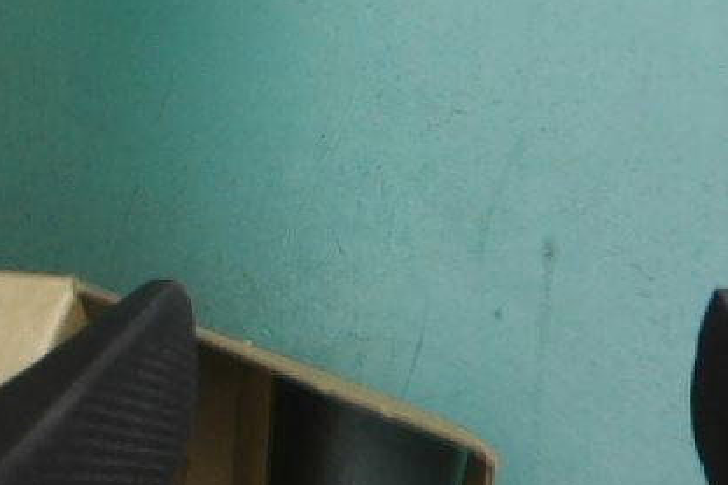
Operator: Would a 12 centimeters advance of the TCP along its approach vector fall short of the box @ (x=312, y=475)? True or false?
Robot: true
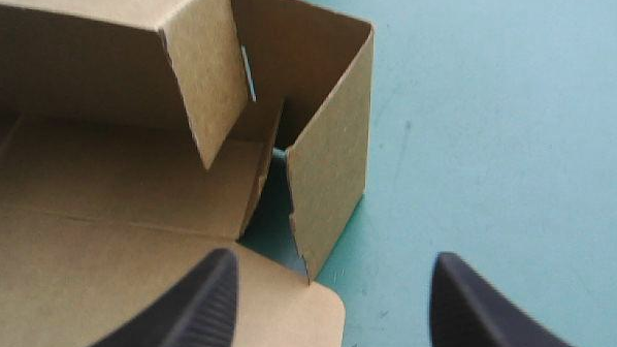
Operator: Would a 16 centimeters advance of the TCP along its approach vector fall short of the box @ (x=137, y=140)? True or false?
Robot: true
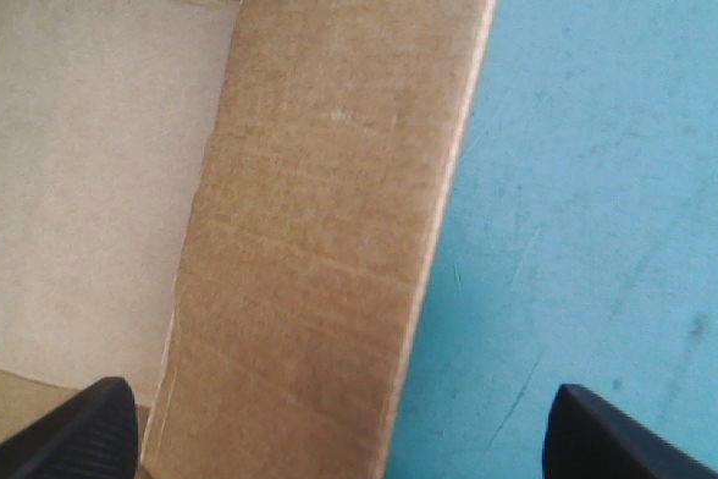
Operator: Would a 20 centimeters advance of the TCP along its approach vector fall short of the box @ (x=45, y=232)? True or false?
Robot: false
